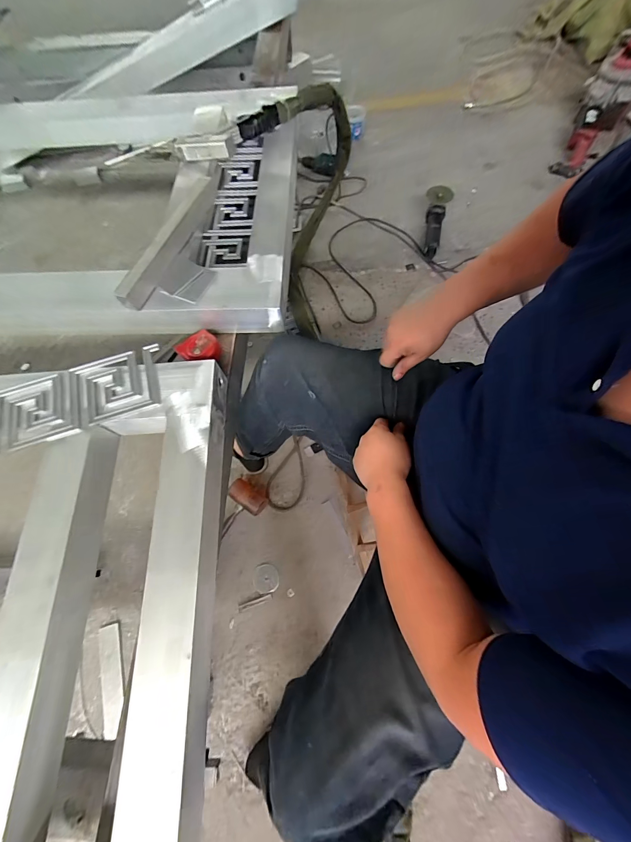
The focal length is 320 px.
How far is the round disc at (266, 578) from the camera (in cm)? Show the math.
Endpoints: (266, 563), (266, 594)
True span ≈ 8.5 cm
Span in pixels = 594 − 563 = 31 px
Distance from the camera = focal length × true span ÷ span in pixels = 320 × 8.5 ÷ 31 = 87.7 cm
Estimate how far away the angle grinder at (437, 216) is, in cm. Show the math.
Endpoints: (445, 186), (424, 257)
True span ≈ 31.0 cm
Span in pixels = √((445 − 424)² + (257 − 186)²) = 74 px
Distance from the camera = focal length × true span ÷ span in pixels = 320 × 31.0 ÷ 74 = 134.1 cm
